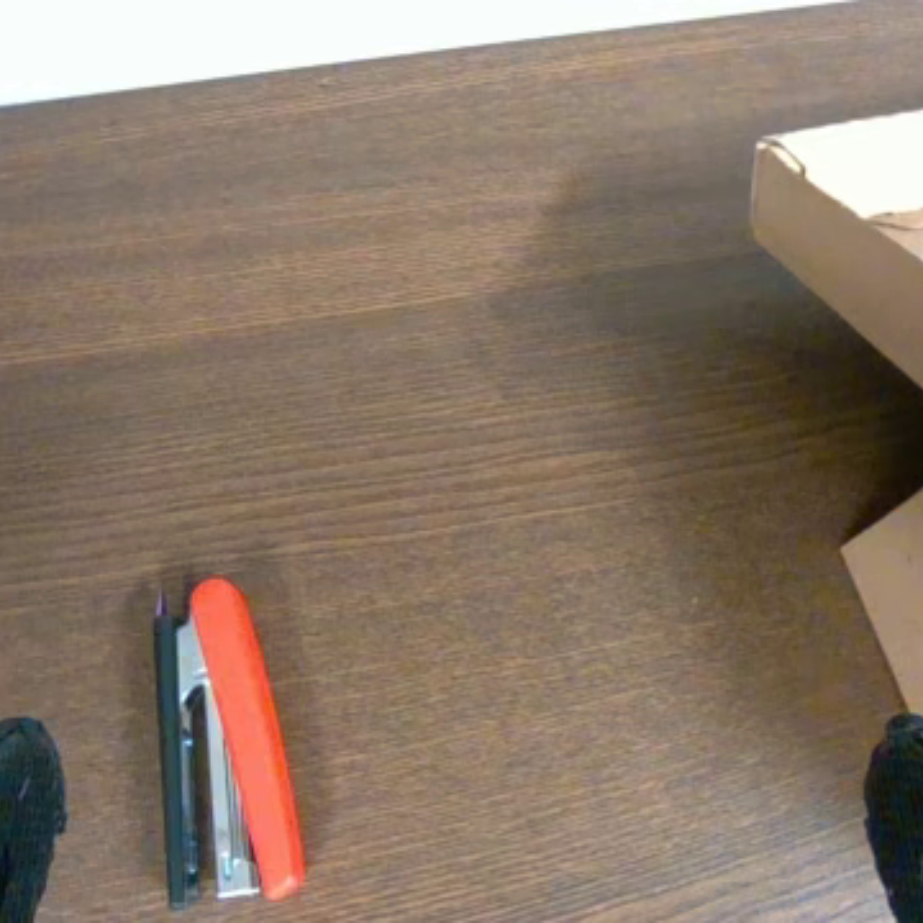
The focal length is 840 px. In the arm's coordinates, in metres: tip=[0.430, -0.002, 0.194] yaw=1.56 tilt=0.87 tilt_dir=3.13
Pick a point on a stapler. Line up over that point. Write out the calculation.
Stapler: pixel (216, 703)
Spot straight below the gripper: (460, 805)
Error right in the image ≈ -0.081 m
Error up in the image ≈ 0.030 m
Image right, in the arm's axes = (cos(yaw), sin(yaw)) = (cos(1.56), sin(1.56)) = (0.011, 1.000)
Image up, in the arm's axes = (-sin(yaw), cos(yaw)) = (-1.000, 0.011)
Move = error right × image right + error up × image up = -0.081 × (0.011, 1.000) + 0.030 × (-1.000, 0.011) = (-0.031, -0.081) m
Goal = tip + move = (0.430, -0.002) + (-0.031, -0.081) = (0.399, -0.083) m
Length of the move = √((-0.031)² + (-0.081)²) = 0.087 m
Lined up to begin with (within 0.02 m)? 0.087 ≥ 0.02, so no
